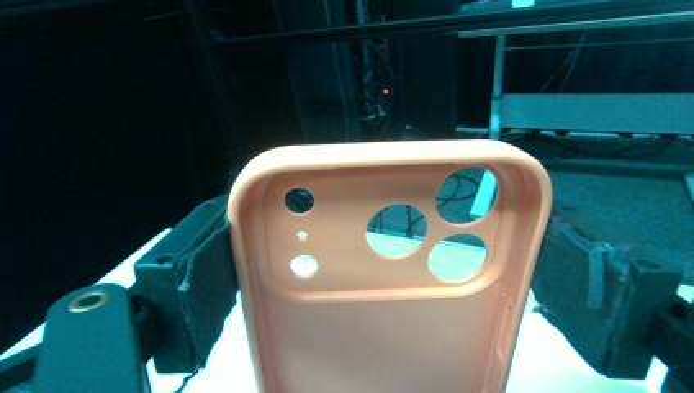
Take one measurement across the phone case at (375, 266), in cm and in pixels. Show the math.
Physical span: about 7.3 cm
Edges: (236, 266), (532, 266)
Span in pixels = 532 - 236 = 296 px
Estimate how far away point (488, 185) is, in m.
1.59
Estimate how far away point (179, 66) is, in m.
1.28
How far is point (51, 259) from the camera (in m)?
0.96
